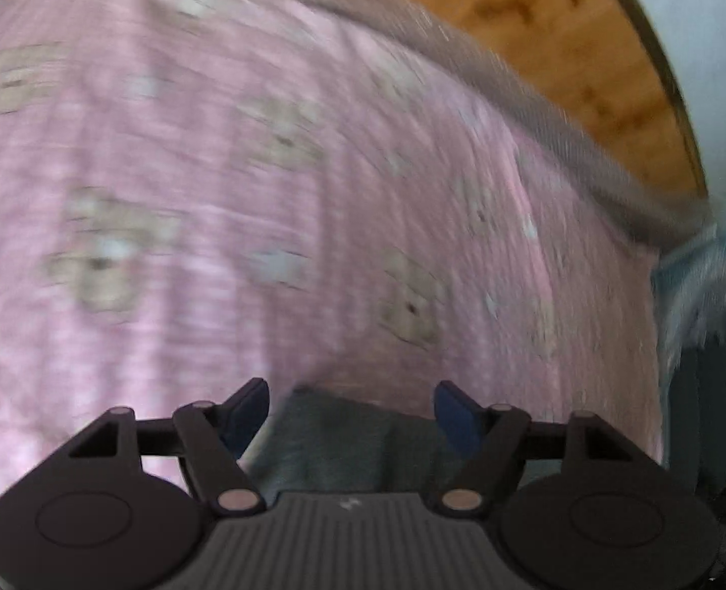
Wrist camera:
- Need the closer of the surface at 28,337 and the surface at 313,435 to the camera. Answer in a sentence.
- Depth-wise, of the surface at 28,337 and the surface at 313,435, the nearer is the surface at 28,337.
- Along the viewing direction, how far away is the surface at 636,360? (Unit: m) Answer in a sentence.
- Measured from the camera, the surface at 636,360 is 0.471 m away.
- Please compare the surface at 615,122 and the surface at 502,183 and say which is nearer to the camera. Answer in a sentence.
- The nearer to the camera, of the surface at 615,122 and the surface at 502,183, is the surface at 502,183.
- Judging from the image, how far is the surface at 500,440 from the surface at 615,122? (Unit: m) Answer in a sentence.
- The surface at 615,122 lies at a distance from the surface at 500,440 of about 0.490 m.
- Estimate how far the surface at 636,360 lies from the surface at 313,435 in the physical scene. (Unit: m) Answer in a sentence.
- Measured point to point, the surface at 313,435 and the surface at 636,360 are 0.546 m apart.
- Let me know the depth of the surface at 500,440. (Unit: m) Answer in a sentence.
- The depth at the surface at 500,440 is 0.079 m.
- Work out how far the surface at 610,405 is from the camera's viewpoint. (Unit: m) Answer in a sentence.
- The surface at 610,405 has a depth from the camera of 0.373 m.
